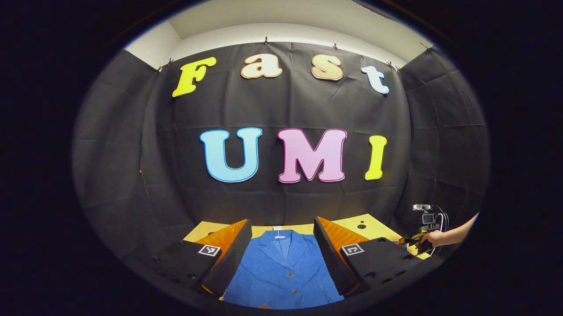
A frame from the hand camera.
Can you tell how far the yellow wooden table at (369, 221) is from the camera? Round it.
0.66 meters

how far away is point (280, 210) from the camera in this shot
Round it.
0.74 meters

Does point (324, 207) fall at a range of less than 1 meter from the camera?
Yes

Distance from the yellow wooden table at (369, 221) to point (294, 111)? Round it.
0.85 meters

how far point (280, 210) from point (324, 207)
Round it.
0.25 meters

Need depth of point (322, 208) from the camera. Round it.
0.74 meters

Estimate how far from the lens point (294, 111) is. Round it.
0.65 meters

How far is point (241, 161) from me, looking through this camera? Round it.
0.68 meters

